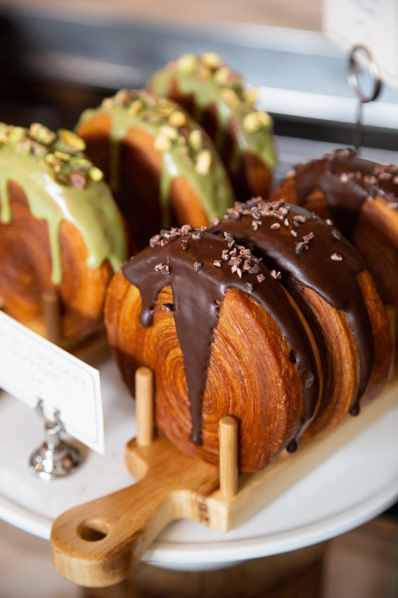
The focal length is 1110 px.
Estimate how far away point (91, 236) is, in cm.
56.3
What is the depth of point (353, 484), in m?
0.54
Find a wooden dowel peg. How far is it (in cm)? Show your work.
Pixel: (228, 456)
Edges: (228, 415), (228, 497)
Apparent size = 497 − 415 = 82 px
Physical size ≈ 3.7 cm
Depth = focal length × physical size / apparent size = 1110 × 3.7 / 82 = 50.1 cm
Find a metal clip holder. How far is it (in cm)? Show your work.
Pixel: (353, 73)
Edges: (357, 150), (362, 45)
Apparent size = √((362 − 357)² + (150 − 45)²) = 105 px
Physical size ≈ 6.0 cm
Depth = focal length × physical size / apparent size = 1110 × 6.0 / 105 = 63.4 cm
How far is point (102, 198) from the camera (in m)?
0.57
